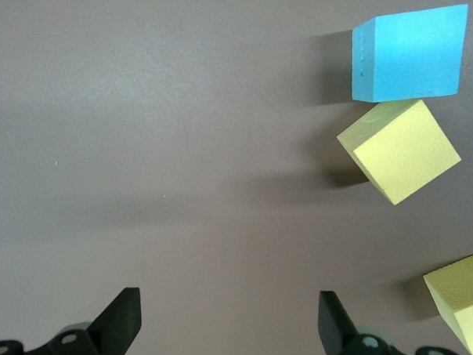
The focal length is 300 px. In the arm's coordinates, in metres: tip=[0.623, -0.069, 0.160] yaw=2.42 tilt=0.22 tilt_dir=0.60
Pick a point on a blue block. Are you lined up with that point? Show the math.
Blue block: pixel (410, 53)
Spot straight below the gripper: (247, 204)
Offset right in the picture: about 0.121 m
Offset up in the picture: about 0.136 m
Picture right, in the arm's axes = (cos(yaw), sin(yaw)) = (cos(2.42), sin(2.42)) = (-0.751, 0.661)
Picture up, in the arm's axes = (-sin(yaw), cos(yaw)) = (-0.661, -0.751)
Move = offset right * picture right + offset up * picture up = 0.121 * (-0.751, 0.661) + 0.136 * (-0.661, -0.751) = (-0.181, -0.022) m
New position = tip + move = (0.623, -0.069) + (-0.181, -0.022) = (0.442, -0.091) m
Distance to move = sqrt((-0.181)^2 + (-0.022)^2) = 0.182 m
Lined up (within 0.02 m)? 0.182 >= 0.02, so no
